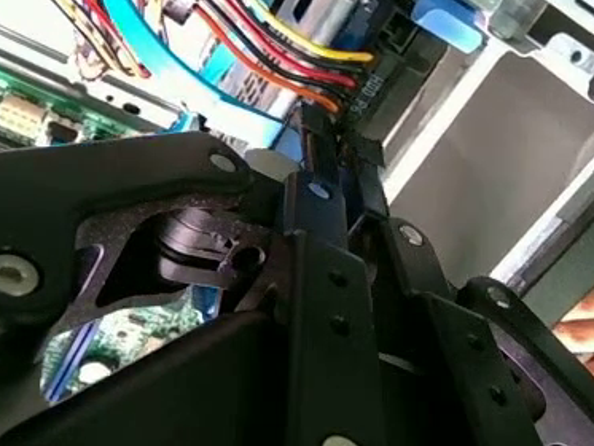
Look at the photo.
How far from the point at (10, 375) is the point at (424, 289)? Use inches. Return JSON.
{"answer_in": 3}
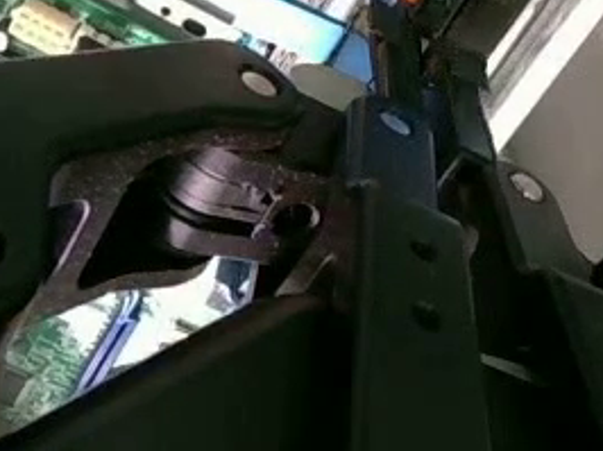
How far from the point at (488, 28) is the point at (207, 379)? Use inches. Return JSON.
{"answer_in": 4}
